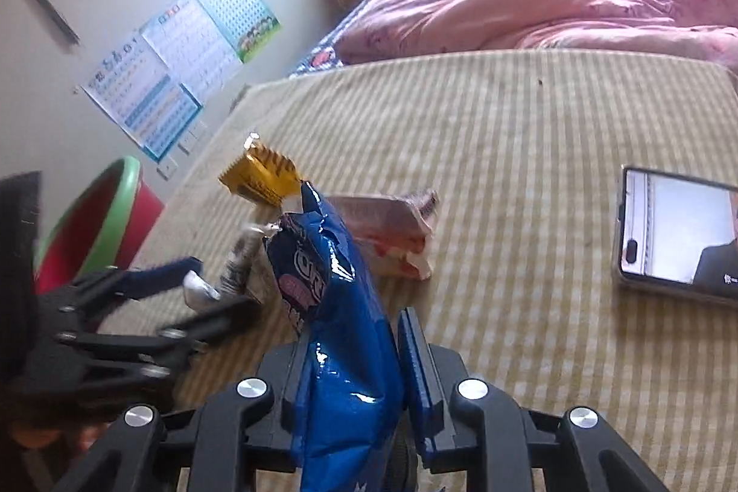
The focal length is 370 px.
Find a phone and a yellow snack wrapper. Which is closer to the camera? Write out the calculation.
Phone: pixel (661, 255), depth ≈ 13.7 cm
Yellow snack wrapper: pixel (266, 177), depth ≈ 26.7 cm
Depths: 13.7 < 26.7
Answer: phone
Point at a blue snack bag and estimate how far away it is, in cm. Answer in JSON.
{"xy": [356, 457], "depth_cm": 7.4}
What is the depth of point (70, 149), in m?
1.24
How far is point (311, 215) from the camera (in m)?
0.12
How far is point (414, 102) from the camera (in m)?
0.30
